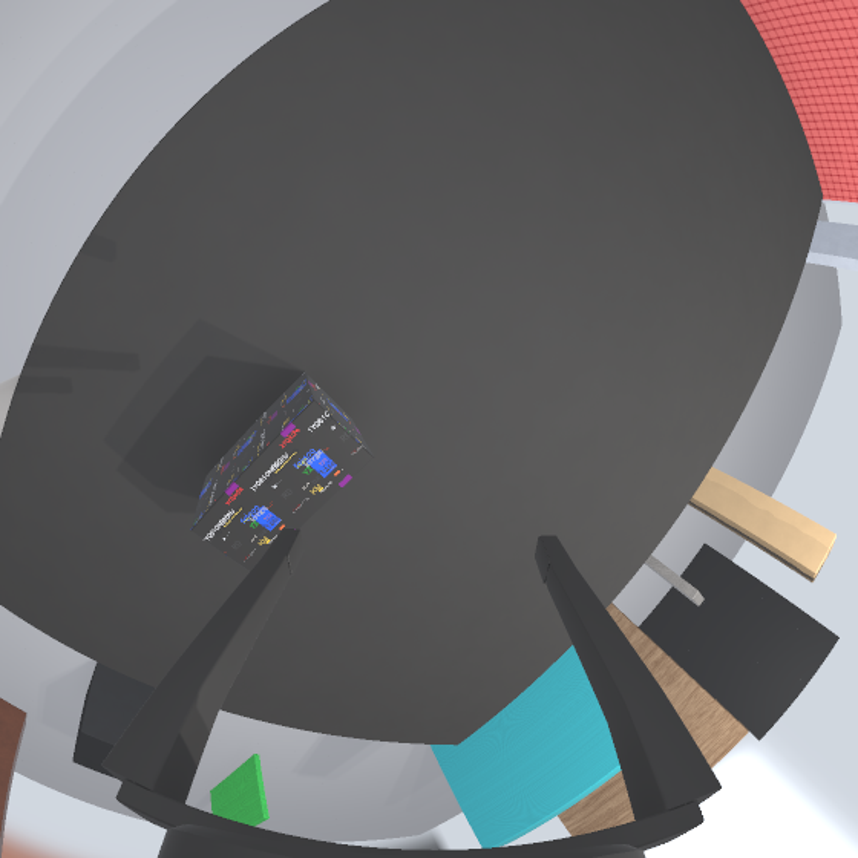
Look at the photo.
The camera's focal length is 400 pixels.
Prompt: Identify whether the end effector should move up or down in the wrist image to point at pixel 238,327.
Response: Up

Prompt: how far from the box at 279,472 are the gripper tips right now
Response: About 0.117 m

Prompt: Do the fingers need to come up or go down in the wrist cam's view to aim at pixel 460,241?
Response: Up

